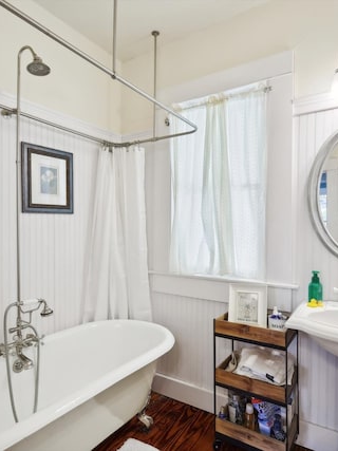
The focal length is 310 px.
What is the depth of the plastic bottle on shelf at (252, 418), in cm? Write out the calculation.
Endpoints: (249, 402), (252, 429)
Real size ≈ 15.8 cm
Size in the image = √((252 − 249)² + (429 − 402)²) = 27 px
Depth = focal length × real size ÷ size in the image = 310 × 15.8 ÷ 27 = 181.4 cm
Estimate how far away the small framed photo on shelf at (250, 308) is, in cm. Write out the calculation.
Endpoints: (248, 285), (248, 324)
Real size ≈ 24.1 cm
Size in the image = 324 − 285 = 39 px
Depth = focal length × real size ÷ size in the image = 310 × 24.1 ÷ 39 = 191.6 cm
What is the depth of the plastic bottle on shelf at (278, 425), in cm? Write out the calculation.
Endpoints: (279, 413), (278, 440)
Real size ≈ 14.6 cm
Size in the image = √((279 − 278)² + (440 − 413)²) = 27 px
Depth = focal length × real size ÷ size in the image = 310 × 14.6 ÷ 27 = 167.6 cm
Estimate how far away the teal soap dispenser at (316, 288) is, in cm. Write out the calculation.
Endpoints: (315, 270), (315, 306)
Real size ≈ 21.3 cm
Size in the image = 306 − 270 = 36 px
Depth = focal length × real size ÷ size in the image = 310 × 21.3 ÷ 36 = 183.4 cm
